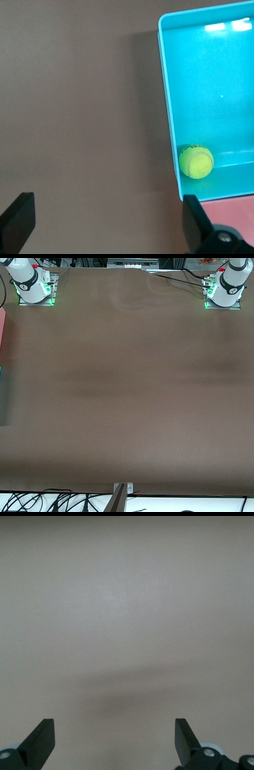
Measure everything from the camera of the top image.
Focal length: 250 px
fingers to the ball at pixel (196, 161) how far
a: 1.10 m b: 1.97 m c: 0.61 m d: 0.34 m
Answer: d: 0.34 m
